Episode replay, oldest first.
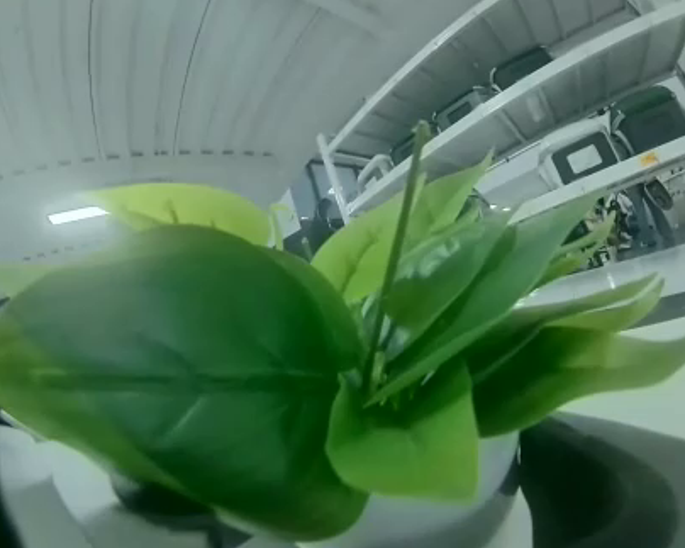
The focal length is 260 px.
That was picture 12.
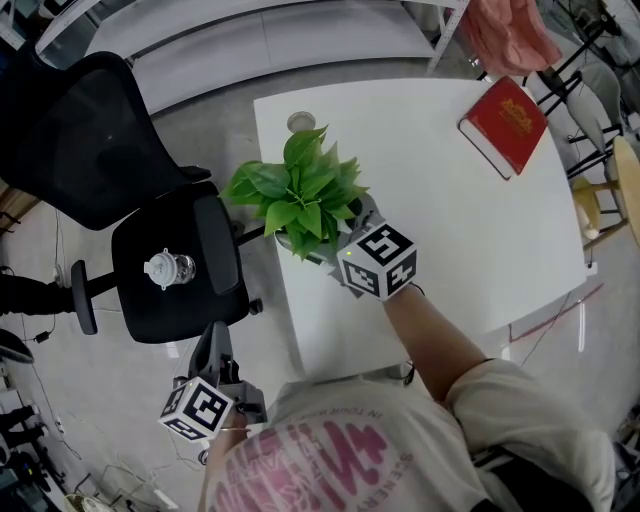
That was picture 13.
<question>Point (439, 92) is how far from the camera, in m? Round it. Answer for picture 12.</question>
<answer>Approximately 1.2 meters</answer>
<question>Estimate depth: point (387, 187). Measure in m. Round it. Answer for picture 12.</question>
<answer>Approximately 1.2 meters</answer>
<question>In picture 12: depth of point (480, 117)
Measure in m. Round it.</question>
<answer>Approximately 0.8 meters</answer>
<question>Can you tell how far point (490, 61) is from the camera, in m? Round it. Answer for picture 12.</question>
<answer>Approximately 1.0 meters</answer>
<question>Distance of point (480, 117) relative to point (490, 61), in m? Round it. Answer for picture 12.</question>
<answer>Approximately 0.6 meters</answer>
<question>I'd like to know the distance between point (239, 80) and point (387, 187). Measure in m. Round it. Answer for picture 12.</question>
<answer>Approximately 1.6 meters</answer>
